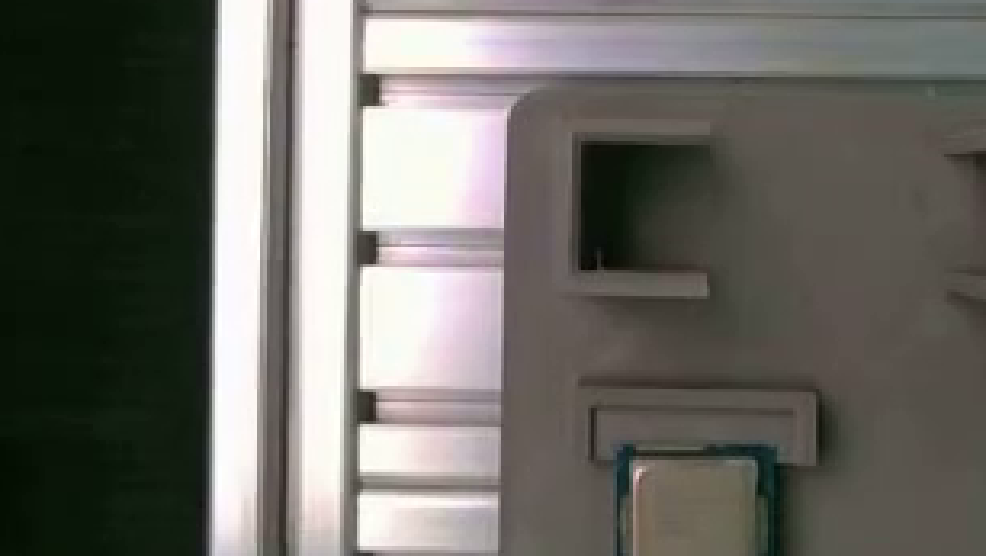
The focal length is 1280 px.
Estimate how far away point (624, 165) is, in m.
0.32
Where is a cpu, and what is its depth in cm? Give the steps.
Pixel: (695, 522)
Edges: (615, 523), (782, 523)
Span in pixels = 782 - 615 = 167 px
True span ~ 3.9 cm
Depth = focal length * true span / span in pixels = 1280 * 3.9 / 167 = 29.9 cm
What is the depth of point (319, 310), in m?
0.32
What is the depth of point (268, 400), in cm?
32.2
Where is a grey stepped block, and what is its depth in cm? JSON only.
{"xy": [929, 425], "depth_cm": 31.2}
